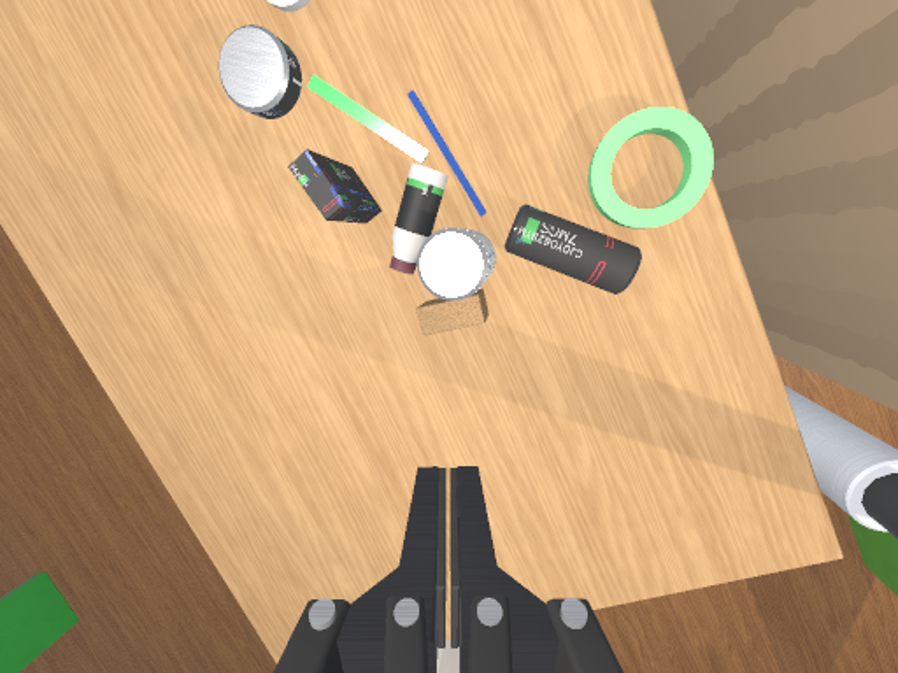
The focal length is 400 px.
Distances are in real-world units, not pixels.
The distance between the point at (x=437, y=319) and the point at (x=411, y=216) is 116 mm.
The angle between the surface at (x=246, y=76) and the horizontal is 0 degrees.
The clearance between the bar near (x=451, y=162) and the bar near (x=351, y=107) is 12 mm.
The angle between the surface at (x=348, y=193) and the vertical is 1 degree.
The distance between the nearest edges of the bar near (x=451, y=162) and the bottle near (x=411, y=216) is 10 mm.
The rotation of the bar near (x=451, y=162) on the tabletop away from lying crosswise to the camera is 57 degrees.
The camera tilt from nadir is 17 degrees.
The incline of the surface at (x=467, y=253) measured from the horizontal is 1 degree.
